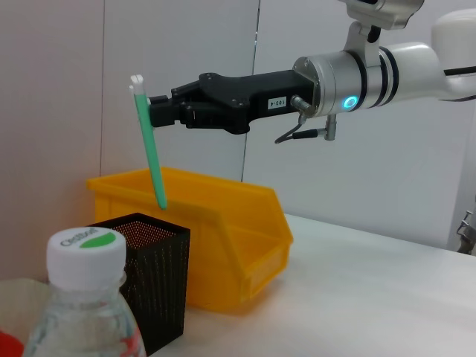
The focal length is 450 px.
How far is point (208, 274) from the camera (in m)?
0.484
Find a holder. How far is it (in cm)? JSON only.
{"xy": [152, 282], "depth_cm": 39.3}
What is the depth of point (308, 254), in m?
0.703
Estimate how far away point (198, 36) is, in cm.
72.6
